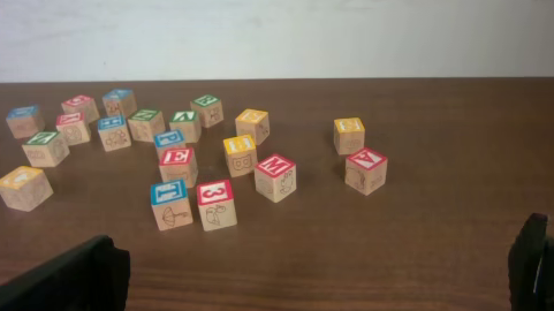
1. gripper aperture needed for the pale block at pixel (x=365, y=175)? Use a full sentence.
The true width of the pale block at pixel (x=365, y=175) is 3.8 centimetres.
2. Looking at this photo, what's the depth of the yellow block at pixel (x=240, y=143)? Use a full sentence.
Seen from the camera, the yellow block at pixel (x=240, y=143) lies at a depth of 40.2 centimetres.
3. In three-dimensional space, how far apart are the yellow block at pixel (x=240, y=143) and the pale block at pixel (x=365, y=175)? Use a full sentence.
From the yellow block at pixel (x=240, y=143) to the pale block at pixel (x=365, y=175) it is 13.7 centimetres.
